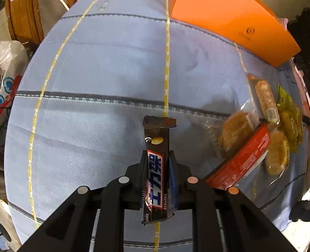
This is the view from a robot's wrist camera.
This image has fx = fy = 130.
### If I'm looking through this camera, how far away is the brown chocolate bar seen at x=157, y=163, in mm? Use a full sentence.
Measured from the camera, the brown chocolate bar seen at x=157, y=163 is 100 mm away.

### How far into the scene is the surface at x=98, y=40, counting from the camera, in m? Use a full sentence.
The surface at x=98, y=40 appears at a camera distance of 0.144 m.

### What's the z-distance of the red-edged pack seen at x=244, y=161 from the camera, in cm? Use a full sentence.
The depth of the red-edged pack seen at x=244, y=161 is 11.0 cm.

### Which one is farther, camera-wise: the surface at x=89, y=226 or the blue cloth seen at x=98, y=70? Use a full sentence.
Of the two, the surface at x=89, y=226 and the blue cloth seen at x=98, y=70, the farther is the blue cloth seen at x=98, y=70.

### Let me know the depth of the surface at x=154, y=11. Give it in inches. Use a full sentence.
In camera coordinates, the surface at x=154, y=11 has a depth of 7.0 in.

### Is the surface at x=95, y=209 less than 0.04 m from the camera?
no

